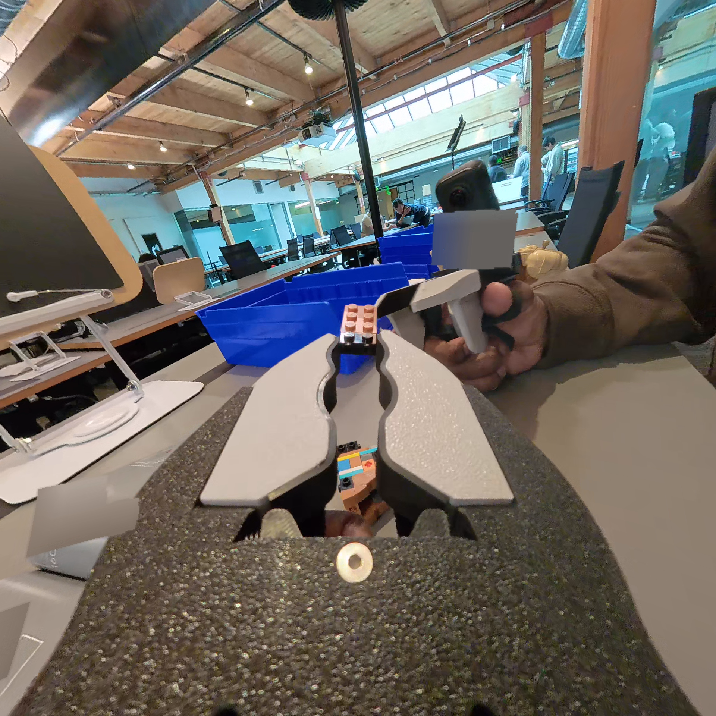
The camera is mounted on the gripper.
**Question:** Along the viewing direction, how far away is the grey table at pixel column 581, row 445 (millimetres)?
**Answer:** 216 millimetres

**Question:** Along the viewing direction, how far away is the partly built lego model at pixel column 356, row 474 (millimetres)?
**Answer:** 192 millimetres

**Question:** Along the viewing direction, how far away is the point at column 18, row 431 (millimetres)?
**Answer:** 1341 millimetres

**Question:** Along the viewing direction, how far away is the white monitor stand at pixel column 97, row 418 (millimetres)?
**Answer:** 418 millimetres

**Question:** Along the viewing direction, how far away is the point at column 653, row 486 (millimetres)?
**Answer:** 178 millimetres

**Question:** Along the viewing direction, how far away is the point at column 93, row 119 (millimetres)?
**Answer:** 4100 millimetres

